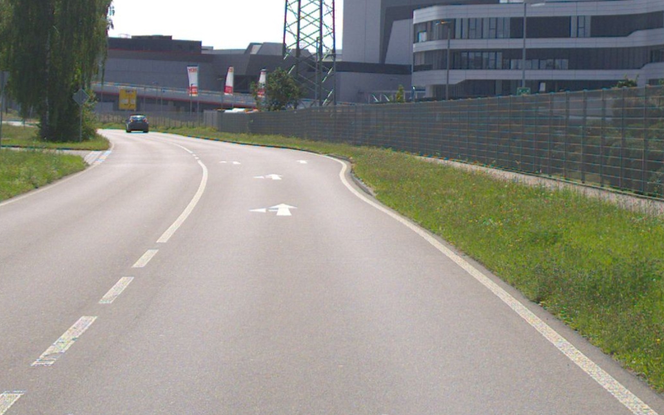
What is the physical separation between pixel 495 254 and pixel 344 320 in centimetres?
708

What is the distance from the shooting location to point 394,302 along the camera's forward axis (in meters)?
18.3

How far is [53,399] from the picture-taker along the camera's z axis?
12090mm

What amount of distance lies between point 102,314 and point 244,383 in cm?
463

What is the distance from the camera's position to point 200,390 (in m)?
12.4

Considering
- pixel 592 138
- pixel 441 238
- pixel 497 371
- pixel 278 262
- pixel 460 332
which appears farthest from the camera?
pixel 592 138

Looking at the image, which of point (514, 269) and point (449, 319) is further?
point (514, 269)

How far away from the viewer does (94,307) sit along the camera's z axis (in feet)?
58.6

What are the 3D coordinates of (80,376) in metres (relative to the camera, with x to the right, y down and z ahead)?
(-1.49, 0.99, 13.14)

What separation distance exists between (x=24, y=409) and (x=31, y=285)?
8.48 m

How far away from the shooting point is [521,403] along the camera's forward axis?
12.0m

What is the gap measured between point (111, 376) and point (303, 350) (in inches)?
67.7

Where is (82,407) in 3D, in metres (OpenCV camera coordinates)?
(-1.32, 1.05, 11.69)

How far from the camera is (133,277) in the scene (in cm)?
2103

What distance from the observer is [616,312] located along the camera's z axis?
1607 centimetres

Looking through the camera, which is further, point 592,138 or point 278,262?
point 592,138

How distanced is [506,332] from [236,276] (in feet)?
18.9

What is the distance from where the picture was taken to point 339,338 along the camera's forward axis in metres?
15.4

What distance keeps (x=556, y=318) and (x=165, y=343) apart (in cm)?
340

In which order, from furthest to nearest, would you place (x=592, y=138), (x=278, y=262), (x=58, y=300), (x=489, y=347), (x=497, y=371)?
(x=592, y=138), (x=278, y=262), (x=58, y=300), (x=489, y=347), (x=497, y=371)

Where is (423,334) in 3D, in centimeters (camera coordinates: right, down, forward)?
(64, 89, 1563)

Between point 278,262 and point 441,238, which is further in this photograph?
point 441,238

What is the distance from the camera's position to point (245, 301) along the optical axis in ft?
60.6
